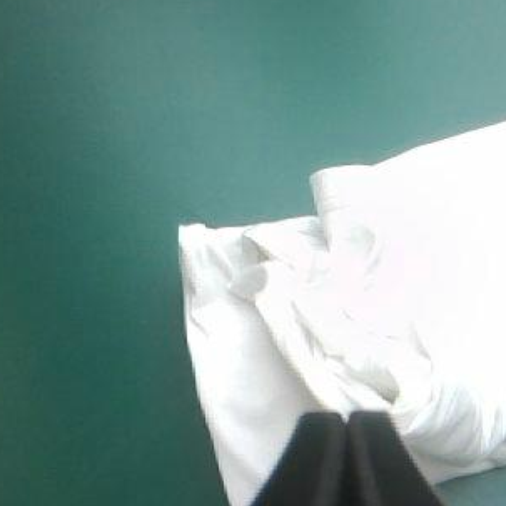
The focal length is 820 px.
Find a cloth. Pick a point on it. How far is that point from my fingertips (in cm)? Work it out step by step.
Where the fingertips would meet: pixel (354, 469), depth ≈ 12.0 cm
Cloth: pixel (496, 286), depth ≈ 43.8 cm
Ahead = object depth − fingertip depth = 43.8 − 12.0 = 31.8 cm
Right of the fingertips ≈ 8.0 cm
Down from the fingertips ≈ -1.4 cm
Straight-line distance = √(ahead² + right² + down²) = √(31.8² + 8.0² + (-1.4)²) = 32.8 cm
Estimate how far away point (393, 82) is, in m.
0.488
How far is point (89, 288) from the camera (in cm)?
44.5
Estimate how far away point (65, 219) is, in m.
0.460
